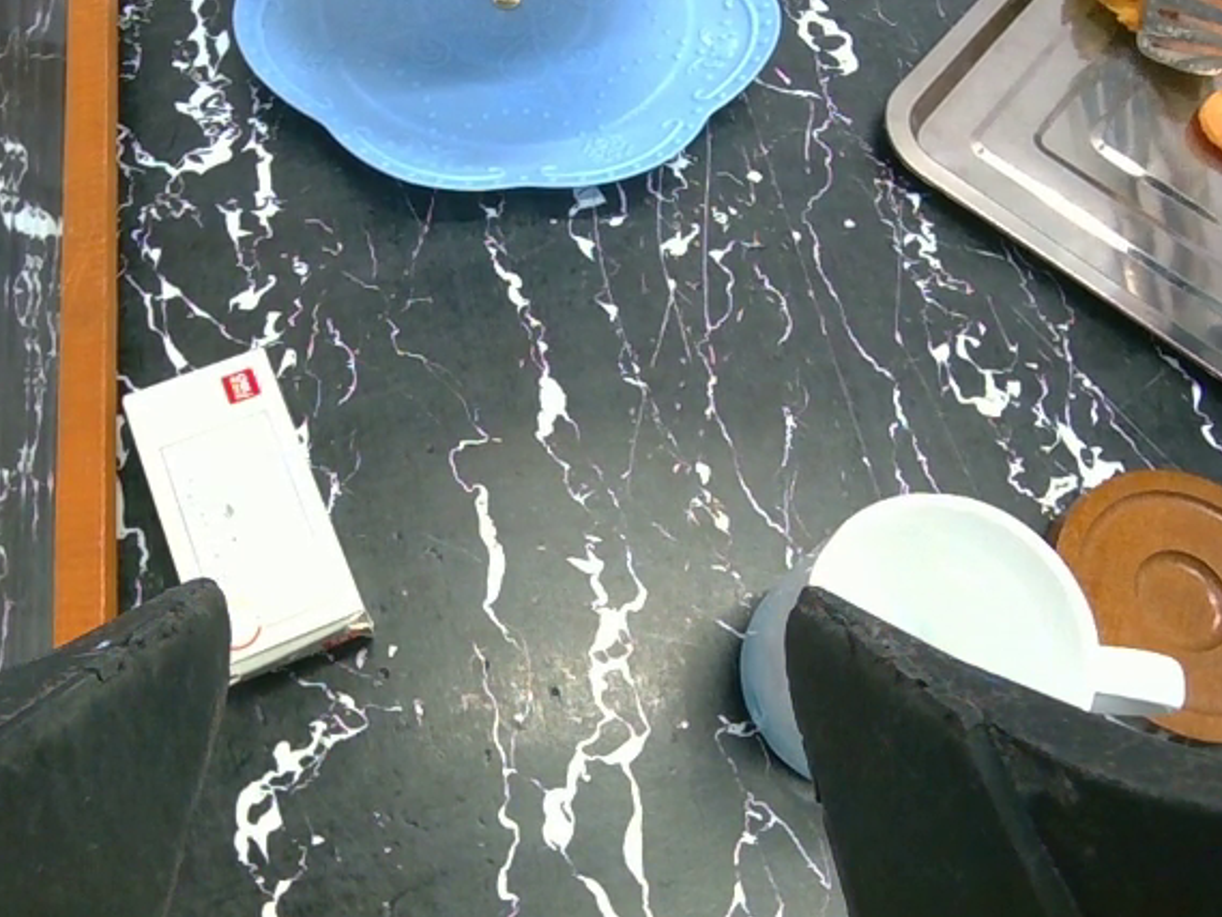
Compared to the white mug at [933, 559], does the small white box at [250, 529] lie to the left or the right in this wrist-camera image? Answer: Left.
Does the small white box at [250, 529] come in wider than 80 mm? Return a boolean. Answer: False
